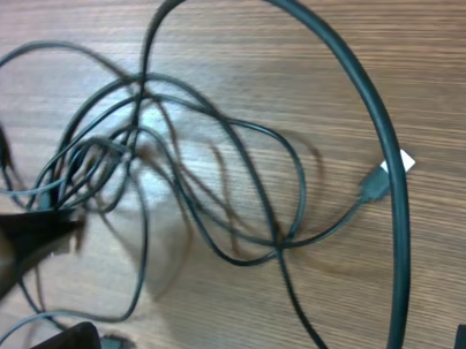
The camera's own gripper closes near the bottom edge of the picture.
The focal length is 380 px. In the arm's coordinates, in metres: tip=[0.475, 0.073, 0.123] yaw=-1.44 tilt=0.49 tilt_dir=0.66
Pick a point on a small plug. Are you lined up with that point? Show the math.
Small plug: at (374, 184)
Where the gripper would land: (341, 263)
Offset right in the picture ≈ 0.018 m
Offset up in the picture ≈ 0.047 m
Picture right, in the arm's axes = (cos(yaw), sin(yaw)) = (cos(-1.44), sin(-1.44)) = (0.130, -0.991)
Picture up, in the arm's axes = (-sin(yaw), cos(yaw)) = (0.991, 0.130)
Move = offset right * picture right + offset up * picture up = 0.018 * (0.130, -0.991) + 0.047 * (0.991, 0.130) = (0.049, -0.012) m
Goal = tip + move = (0.475, 0.073) + (0.049, -0.012) = (0.524, 0.061) m
Length of the move = sqrt(0.049^2 + (-0.012)^2) = 0.050 m
Lined up (within 0.02 m)? 0.050 >= 0.02, so no
